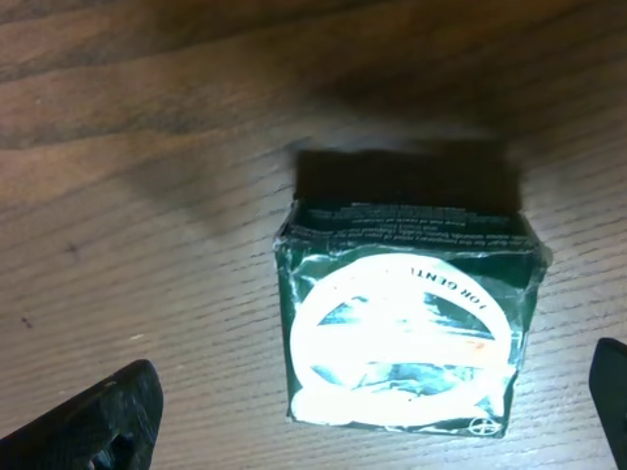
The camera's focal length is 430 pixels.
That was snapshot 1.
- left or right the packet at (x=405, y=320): right
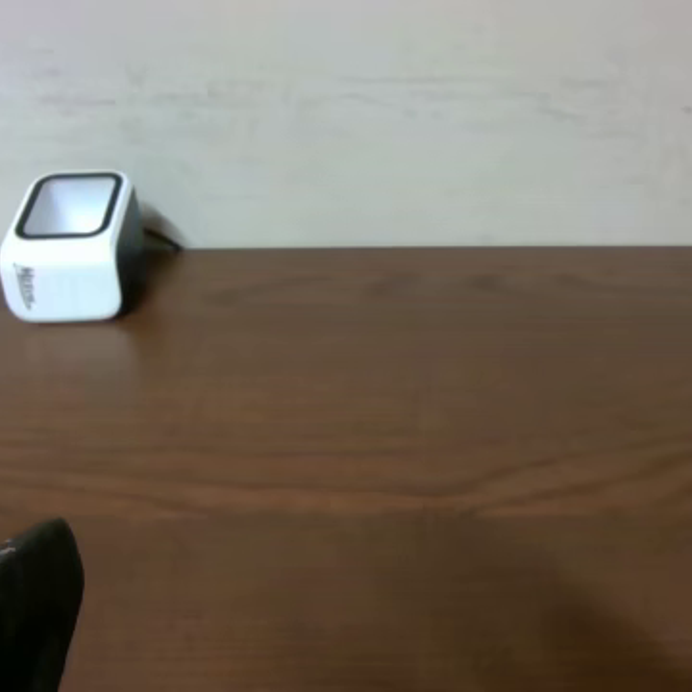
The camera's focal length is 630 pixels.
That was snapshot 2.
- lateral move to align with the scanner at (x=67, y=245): 23.9 cm to the left
